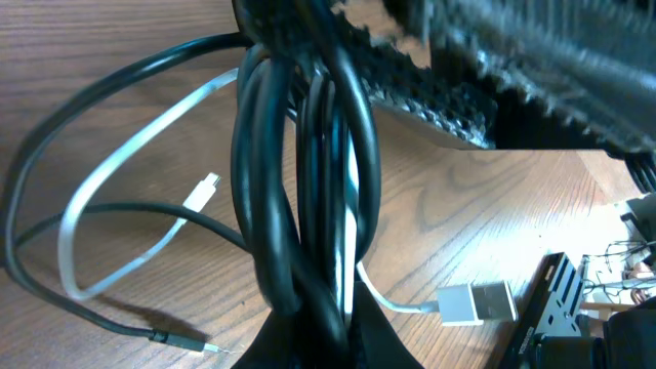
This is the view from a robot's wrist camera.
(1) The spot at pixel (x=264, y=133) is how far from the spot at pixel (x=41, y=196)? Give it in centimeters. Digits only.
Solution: 22.4
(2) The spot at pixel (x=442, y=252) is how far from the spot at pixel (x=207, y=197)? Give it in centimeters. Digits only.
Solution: 26.7
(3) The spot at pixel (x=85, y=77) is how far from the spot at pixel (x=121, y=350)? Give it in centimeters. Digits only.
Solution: 19.5
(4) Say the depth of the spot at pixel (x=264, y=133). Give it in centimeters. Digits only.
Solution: 6.2
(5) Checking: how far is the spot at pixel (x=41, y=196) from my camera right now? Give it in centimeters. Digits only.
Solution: 20.7
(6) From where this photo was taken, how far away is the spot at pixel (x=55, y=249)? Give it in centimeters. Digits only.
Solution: 20.2
